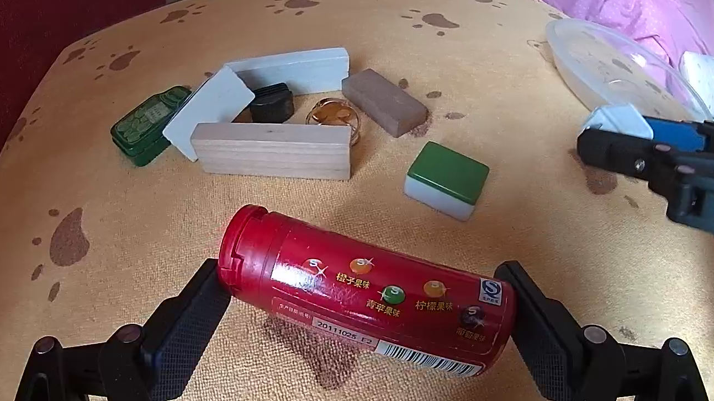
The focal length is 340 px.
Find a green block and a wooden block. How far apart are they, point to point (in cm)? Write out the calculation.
Green block: pixel (444, 169), depth ≈ 17.5 cm
Wooden block: pixel (250, 149), depth ≈ 17.6 cm
Offset across the image ≈ 10.3 cm
Depth offset = 17.6 − 17.5 = 0.1 cm
Distance = √(offset across the image² + depth offset²) = √(10.3² + 0.1²) = 10.3 cm
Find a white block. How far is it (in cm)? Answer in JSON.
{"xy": [223, 95], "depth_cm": 19.6}
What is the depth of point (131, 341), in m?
0.062
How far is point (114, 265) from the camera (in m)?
0.145
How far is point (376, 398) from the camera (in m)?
0.115
